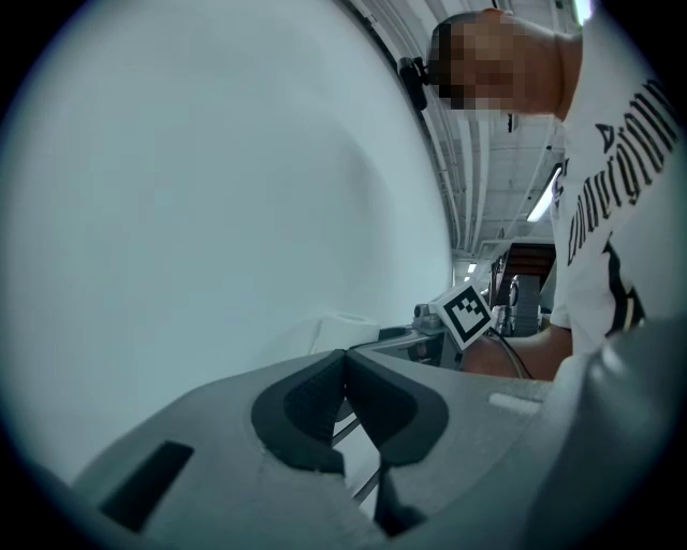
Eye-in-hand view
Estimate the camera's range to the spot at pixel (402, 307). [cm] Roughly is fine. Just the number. 55
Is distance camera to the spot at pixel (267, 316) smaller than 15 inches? yes
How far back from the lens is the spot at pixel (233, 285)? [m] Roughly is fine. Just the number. 0.14
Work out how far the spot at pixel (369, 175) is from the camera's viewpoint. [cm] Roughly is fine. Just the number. 34
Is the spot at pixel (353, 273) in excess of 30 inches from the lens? no
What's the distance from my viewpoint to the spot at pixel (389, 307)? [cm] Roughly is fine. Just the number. 45
